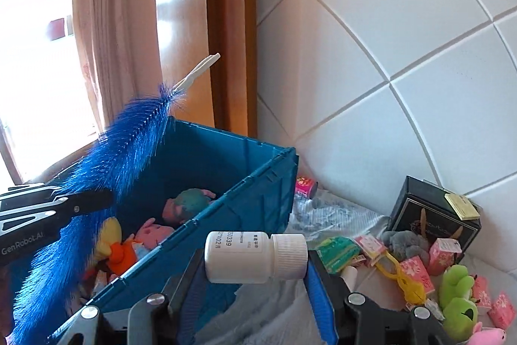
> Tell me the width of the white pill bottle in the real world. (in cm) Roughly is fine.
3 centimeters
> How long is the white pill bottle, measured along its longest visible side? (in cm) Roughly is fine.
5 centimeters
> Estimate how far from the lens the crate is. (in cm) Roughly is fine.
37 centimeters
